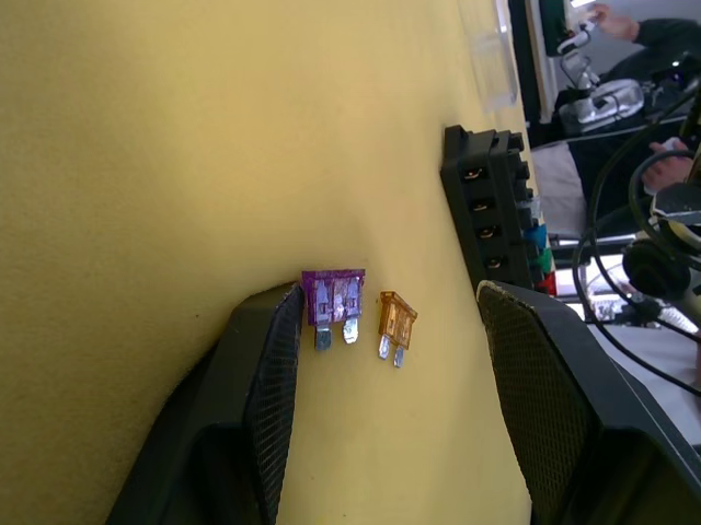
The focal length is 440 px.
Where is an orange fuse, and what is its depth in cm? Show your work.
Position in the image: (397, 321)
Edges: (396, 368), (399, 295)
Apparent size = sqrt((399 - 396)^2 + (368 - 295)^2) = 73 px
True size: about 2.2 cm
Distance = focal length * true size / apparent size = 440 * 2.2 / 73 = 13.3 cm
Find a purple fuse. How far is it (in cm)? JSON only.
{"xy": [332, 299], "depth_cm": 10.1}
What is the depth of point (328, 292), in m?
0.10
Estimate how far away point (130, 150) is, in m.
0.07
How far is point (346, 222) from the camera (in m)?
0.12
